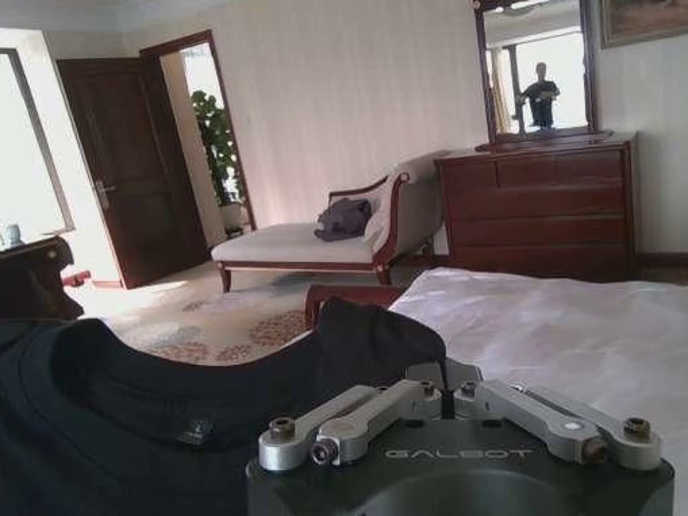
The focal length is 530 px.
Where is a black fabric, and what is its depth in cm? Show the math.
Position in the image: (344, 220)
Edges: (318, 220), (368, 220)
Apparent size = 368 − 318 = 50 px
True size ≈ 36.9 cm
Distance = focal length × true size ÷ apparent size = 530 × 36.9 ÷ 50 = 391.1 cm
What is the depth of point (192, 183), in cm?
518.2
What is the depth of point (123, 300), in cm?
438.4
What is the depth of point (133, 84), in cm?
465.9
